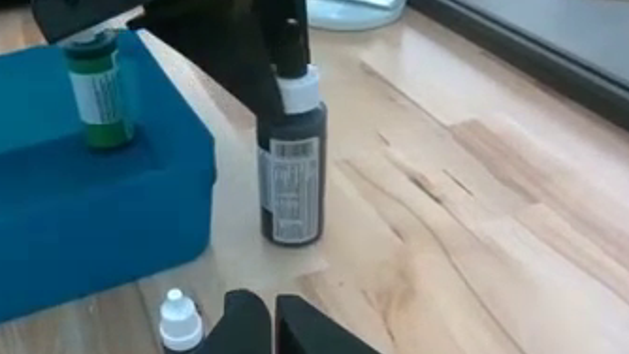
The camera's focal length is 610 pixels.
For this image, determine the depth of the spot at pixel x=605, y=296. I need it in cm. Digits only. Answer: 31.2
For this image, determine the depth of the spot at pixel x=53, y=339. I need it in cm. Digits only. Answer: 27.6
For this image, determine the depth of the spot at pixel x=571, y=290. I need it in cm. Digits only. Answer: 31.5
For this image, determine the depth of the spot at pixel x=209, y=31. I need it in cm. Digits only. Answer: 25.6
For this image, determine the depth of the spot at pixel x=161, y=296. I need it in cm. Digits only. Answer: 30.2
For this image, determine the depth of the spot at pixel x=236, y=170. I need it in cm. Digits only. Answer: 39.4
Please report the distance between the lens and the spot at pixel x=466, y=93. I need it in cm. Digits only. Answer: 47.3
I want to know how far the spot at pixel x=466, y=93 is from the spot at pixel x=161, y=296. I need it in cm. Digits only. Answer: 28.0
